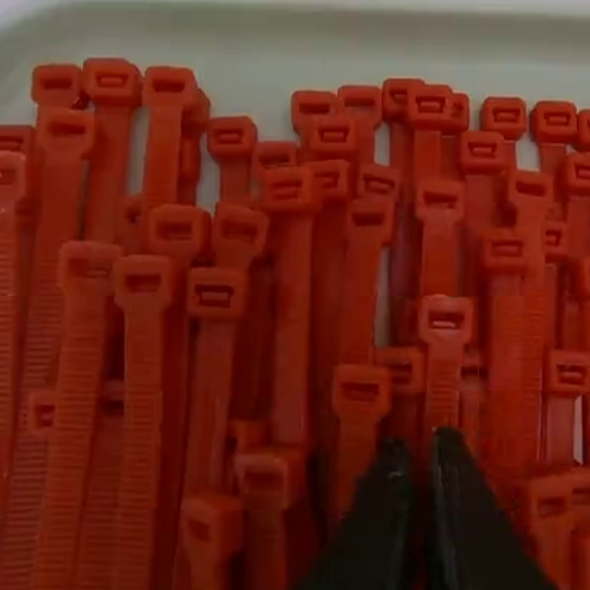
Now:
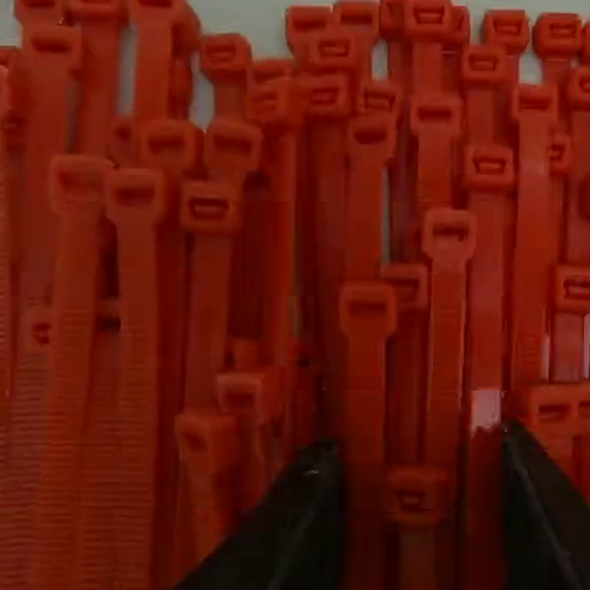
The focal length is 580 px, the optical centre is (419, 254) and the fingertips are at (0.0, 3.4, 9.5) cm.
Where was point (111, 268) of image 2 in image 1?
[117, 351]
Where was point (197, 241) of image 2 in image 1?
[202, 326]
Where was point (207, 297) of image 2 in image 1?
[210, 383]
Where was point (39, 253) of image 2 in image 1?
[45, 334]
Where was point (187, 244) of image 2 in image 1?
[191, 329]
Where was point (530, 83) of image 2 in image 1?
[527, 169]
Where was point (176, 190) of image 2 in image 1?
[183, 276]
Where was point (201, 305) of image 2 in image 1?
[204, 390]
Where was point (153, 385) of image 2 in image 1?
[154, 471]
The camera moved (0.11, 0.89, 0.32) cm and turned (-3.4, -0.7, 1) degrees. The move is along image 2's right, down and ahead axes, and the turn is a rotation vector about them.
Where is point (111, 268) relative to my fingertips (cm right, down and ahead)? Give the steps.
In image 1: (117, 351)
Lens distortion: small
With the camera's turn undone = (117, 351) rotated by (3.4, 0.7, -1) degrees = (130, 321)
Disparity in y = 321 - 268 = 53 px
Pixels from centre = 321 - 254 = 67 px
Depth = (focal length · move down - pixels from centre · move ahead) / disparity = (580 · 0.89 - 67 · 0.32) / 53 = (516.2 - 21.44) / 53 = 494.76 / 53 = 9.3 cm
Right of the camera = (x - centre x) · depth / focal length = (111 - 419) · 9.3 / 580 = -4.9 cm
Down from the camera = (y - centre y) · depth / focal length = (268 - 254) · 9.3 / 580 = 0.2 cm
From the fingertips = (right, down, depth) - fingertips = (-4.9, 0.2, 9.3) - (0.0, 3.4, 9.5) = (-4.9, -3.2, -0.2) cm
Would the fingertips close on that exact spot? no
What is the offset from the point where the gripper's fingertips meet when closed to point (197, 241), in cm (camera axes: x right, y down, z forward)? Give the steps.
In image 1: (202, 326)
Lens distortion: small
With the camera's turn undone = (202, 326) rotated by (3.4, 0.7, -1) degrees = (212, 295)
Disparity in y = 295 - 241 = 54 px
Pixels from centre = 295 - 254 = 41 px
Depth = (focal length · move down - pixels from centre · move ahead) / disparity = (580 · 0.89 - 41 · 0.32) / 54 = (516.2 - 13.12) / 54 = 503.08 / 54 = 9.3 cm
Right of the camera = (x - centre x) · depth / focal length = (197 - 419) · 9.3 / 580 = -3.6 cm
Down from the camera = (y - centre y) · depth / focal length = (241 - 254) · 9.3 / 580 = -0.2 cm
From the fingertips = (right, down, depth) - fingertips = (-3.6, -0.2, 9.3) - (0.0, 3.4, 9.5) = (-3.6, -3.6, -0.2) cm
Would the fingertips close on that exact spot? no
